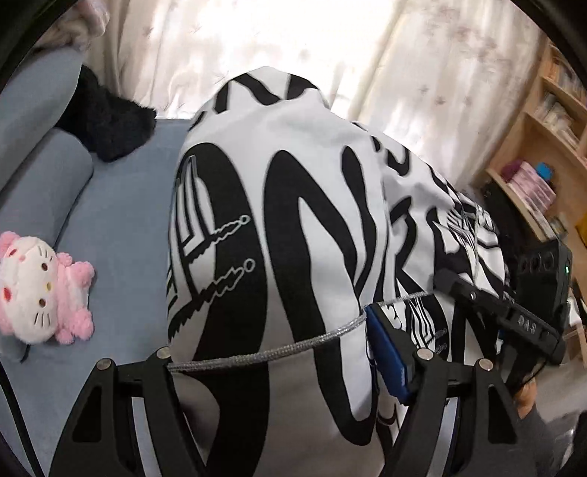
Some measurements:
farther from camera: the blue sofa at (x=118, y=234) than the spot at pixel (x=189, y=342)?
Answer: yep
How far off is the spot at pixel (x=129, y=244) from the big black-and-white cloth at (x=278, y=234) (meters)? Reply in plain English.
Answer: Going straight from the big black-and-white cloth at (x=278, y=234) to the spot at pixel (x=129, y=244) covers 0.468 m.
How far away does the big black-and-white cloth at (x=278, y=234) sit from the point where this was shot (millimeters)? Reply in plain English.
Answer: The big black-and-white cloth at (x=278, y=234) sits 77 mm from the camera.
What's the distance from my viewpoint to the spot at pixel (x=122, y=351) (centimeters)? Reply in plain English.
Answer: The distance from the camera to the spot at pixel (x=122, y=351) is 27.3 cm.
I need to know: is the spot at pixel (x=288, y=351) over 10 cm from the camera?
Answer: nope
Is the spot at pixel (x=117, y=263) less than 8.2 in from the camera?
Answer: nope
